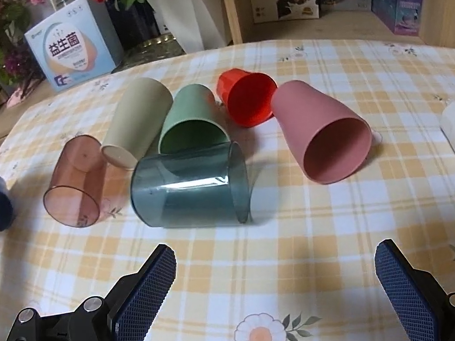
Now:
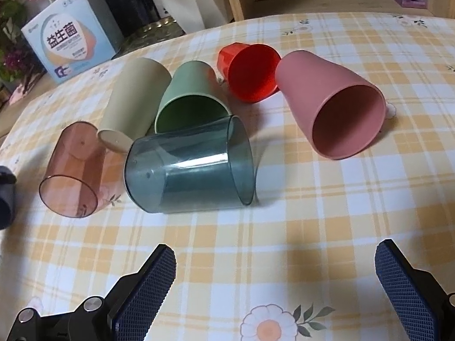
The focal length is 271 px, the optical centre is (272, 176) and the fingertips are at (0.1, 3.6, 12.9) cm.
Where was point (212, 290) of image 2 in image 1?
[208, 299]
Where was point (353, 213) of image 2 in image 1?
[339, 233]
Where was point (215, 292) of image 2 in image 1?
[212, 301]
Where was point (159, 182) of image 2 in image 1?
[160, 199]
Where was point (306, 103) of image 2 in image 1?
[299, 132]
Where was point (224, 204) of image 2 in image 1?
[221, 222]
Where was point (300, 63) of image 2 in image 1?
[295, 93]
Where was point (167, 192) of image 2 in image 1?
[167, 208]
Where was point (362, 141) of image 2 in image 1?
[349, 167]
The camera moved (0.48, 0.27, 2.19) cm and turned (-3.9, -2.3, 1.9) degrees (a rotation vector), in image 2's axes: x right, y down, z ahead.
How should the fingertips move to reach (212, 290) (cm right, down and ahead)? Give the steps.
Same point in image 1: (208, 299)
Lens distortion: significant, but it mostly cancels in the depth
With the camera's turn undone = (208, 299) rotated by (3.9, 2.3, -1.9) degrees = (225, 278)
Parallax in x = 225 - 212 = 13 px
Pixels from centre = 225 - 272 = -47 px
Depth = (focal length · move right - pixels from centre · move ahead) / parallax = (271 · 0.48 - (-47) · 2.19) / 13 = (130.08 - (-102.93)) / 13 = 233.01 / 13 = 17.9 cm
Right of the camera ≈ -4.4 cm
Down from the camera ≈ 8.2 cm
From the fingertips = (right, down, depth) - fingertips = (-4.4, 8.2, 17.9) - (0.1, 3.6, 12.9) = (-4.5, 4.6, 5.0) cm
Between the fingers? no
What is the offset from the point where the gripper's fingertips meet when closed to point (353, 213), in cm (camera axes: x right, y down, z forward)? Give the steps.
Same point in image 1: (339, 233)
Lens distortion: small
With the camera's turn undone = (339, 233) rotated by (3.9, 2.3, -1.9) degrees = (351, 212)
Parallax in x = 351 - 353 = -2 px, too small to triangulate
Depth ≈ 20.4 cm
Right of the camera ≈ 6.3 cm
Down from the camera ≈ 2.9 cm
From the fingertips = (right, down, depth) - fingertips = (6.3, 2.9, 20.4) - (0.1, 3.6, 12.9) = (6.2, -0.7, 7.5) cm
Between the fingers? no
